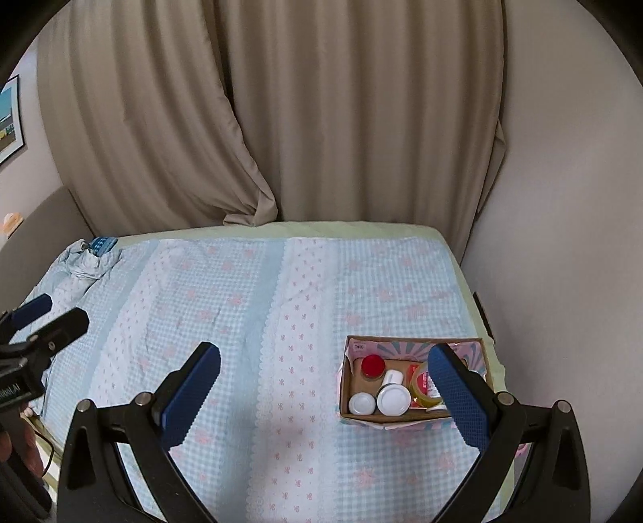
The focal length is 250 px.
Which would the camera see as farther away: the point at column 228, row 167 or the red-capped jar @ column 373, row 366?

the point at column 228, row 167

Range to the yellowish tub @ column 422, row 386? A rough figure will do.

18 inches

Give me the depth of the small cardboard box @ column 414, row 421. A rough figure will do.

15 inches

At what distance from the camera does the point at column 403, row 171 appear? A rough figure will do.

33 inches

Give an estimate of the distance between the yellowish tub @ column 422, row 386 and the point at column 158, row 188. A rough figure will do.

47 inches

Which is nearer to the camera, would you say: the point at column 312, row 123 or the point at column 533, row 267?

the point at column 533, row 267

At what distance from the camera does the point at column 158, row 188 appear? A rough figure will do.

34 inches

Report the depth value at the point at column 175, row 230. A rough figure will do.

40 inches

